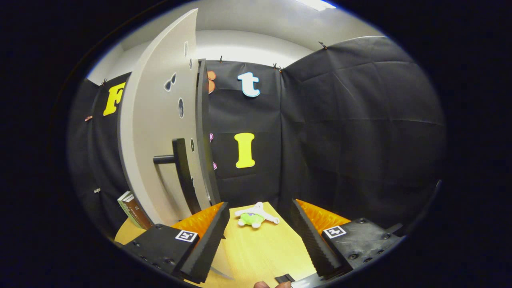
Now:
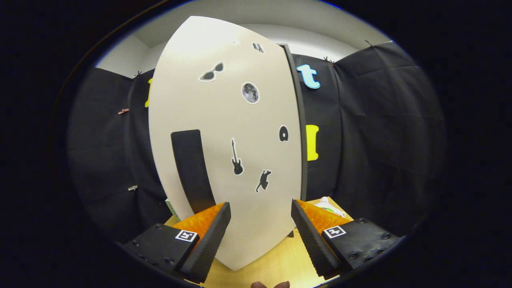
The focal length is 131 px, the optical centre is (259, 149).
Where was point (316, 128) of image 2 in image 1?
[251, 135]
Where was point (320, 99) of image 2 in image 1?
[258, 107]
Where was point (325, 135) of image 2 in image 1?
[262, 142]
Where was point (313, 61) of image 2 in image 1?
[259, 69]
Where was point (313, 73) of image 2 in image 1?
[255, 80]
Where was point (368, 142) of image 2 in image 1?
[307, 148]
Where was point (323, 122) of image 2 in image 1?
[260, 129]
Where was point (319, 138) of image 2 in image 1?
[255, 145]
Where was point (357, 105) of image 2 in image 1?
[297, 111]
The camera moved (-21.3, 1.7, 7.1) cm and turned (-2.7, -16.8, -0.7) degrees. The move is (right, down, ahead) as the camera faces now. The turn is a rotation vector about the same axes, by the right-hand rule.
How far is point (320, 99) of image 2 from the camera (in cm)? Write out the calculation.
In image 1: (258, 107)
Lens distortion: too large to triangulate
Depth ≈ 98.6 cm
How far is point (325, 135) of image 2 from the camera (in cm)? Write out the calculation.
In image 1: (262, 142)
Lens distortion: too large to triangulate
Depth ≈ 104.7 cm
